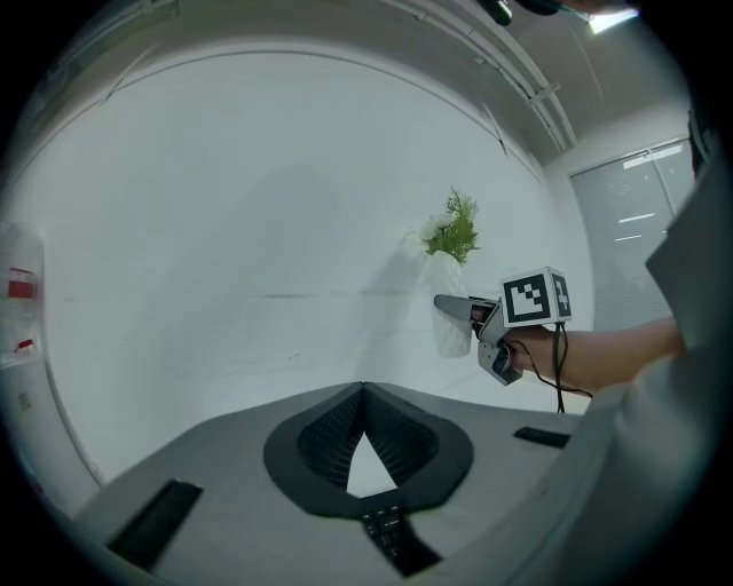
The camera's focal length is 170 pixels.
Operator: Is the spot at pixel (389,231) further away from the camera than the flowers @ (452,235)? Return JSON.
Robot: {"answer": true}
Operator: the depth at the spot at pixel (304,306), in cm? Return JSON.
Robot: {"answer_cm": 38.7}
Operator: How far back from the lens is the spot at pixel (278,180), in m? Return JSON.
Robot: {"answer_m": 0.386}
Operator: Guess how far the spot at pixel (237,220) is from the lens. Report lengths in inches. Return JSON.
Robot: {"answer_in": 13.6}
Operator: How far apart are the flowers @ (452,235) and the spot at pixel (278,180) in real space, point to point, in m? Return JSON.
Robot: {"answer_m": 0.454}
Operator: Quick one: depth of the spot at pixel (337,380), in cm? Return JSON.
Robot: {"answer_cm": 39.5}
